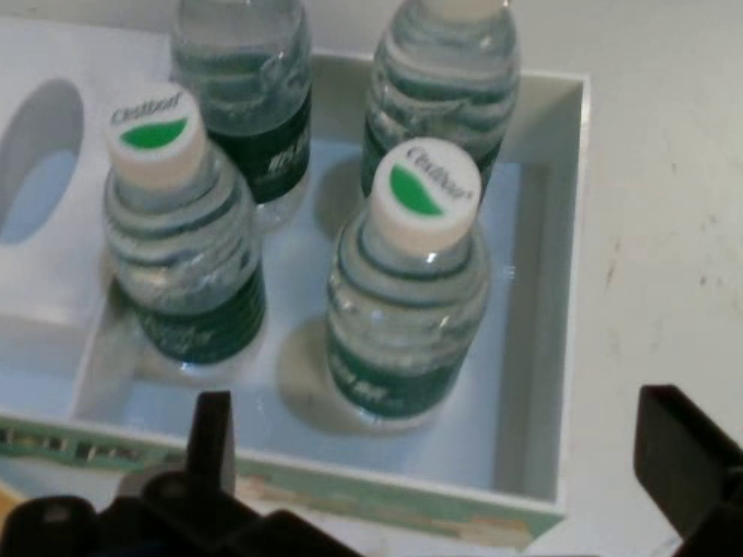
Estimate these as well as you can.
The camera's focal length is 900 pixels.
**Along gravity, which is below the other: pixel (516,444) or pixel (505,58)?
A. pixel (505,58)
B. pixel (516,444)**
B

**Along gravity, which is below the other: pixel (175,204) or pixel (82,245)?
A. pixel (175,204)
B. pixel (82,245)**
B

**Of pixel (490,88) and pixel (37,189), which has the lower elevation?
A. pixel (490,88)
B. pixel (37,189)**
B

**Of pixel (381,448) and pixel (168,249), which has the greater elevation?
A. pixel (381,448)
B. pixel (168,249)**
B

